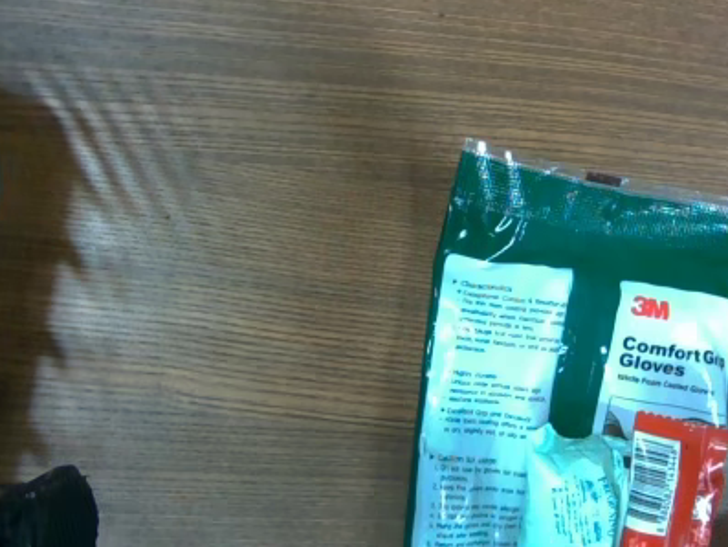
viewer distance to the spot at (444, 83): 251 mm
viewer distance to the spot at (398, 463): 240 mm
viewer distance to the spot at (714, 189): 247 mm
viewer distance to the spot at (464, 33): 252 mm
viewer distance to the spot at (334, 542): 238 mm
